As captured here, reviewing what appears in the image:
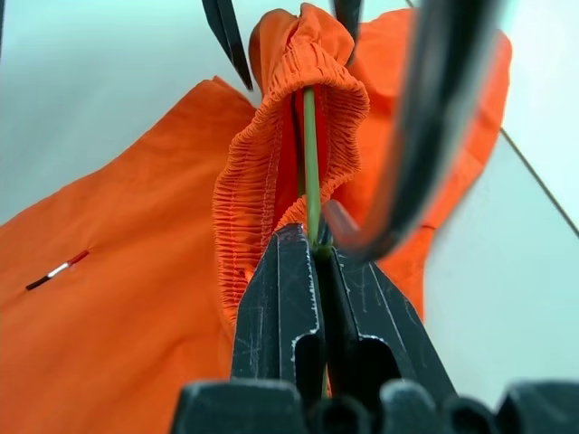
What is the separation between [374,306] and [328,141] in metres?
0.077

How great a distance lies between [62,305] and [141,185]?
81mm

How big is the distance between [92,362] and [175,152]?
0.132 meters

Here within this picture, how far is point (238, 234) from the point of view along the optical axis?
0.434 ft

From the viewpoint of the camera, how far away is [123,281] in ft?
0.638

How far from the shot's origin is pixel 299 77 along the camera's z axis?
0.355 feet

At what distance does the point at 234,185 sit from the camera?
12.9cm

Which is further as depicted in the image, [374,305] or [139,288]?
[139,288]

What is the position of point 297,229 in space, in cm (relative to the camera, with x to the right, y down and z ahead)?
(0.3, 0.3, 8.6)

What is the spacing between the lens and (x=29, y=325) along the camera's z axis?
178mm

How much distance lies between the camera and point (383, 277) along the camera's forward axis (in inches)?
2.78

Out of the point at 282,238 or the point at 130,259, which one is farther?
the point at 130,259

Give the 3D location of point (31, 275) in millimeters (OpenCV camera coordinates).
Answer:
(-138, 32, 192)

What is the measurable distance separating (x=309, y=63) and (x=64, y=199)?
0.180 metres

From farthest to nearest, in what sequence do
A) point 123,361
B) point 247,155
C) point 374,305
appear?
1. point 123,361
2. point 247,155
3. point 374,305

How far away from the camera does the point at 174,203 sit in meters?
0.217

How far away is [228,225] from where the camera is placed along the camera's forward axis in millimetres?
133

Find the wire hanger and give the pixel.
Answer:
[309,163]
